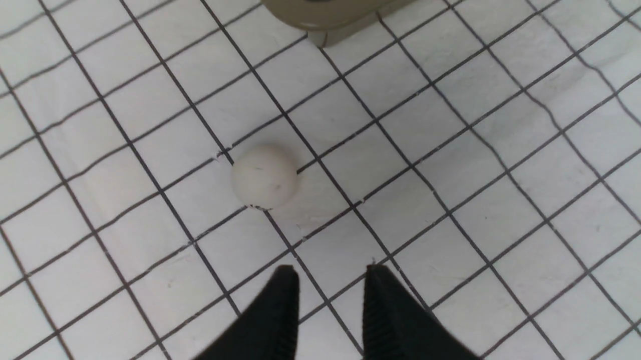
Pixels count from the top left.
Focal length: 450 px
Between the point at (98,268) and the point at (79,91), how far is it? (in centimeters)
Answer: 12.4 cm
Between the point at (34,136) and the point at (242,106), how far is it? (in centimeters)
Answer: 13.9 cm
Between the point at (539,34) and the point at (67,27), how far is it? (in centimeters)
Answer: 33.9 cm
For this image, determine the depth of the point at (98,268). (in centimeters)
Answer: 28.0 cm
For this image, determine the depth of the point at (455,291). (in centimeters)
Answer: 27.8 cm
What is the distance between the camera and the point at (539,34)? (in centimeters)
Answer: 32.6 cm
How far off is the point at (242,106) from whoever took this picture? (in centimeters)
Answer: 31.0 cm
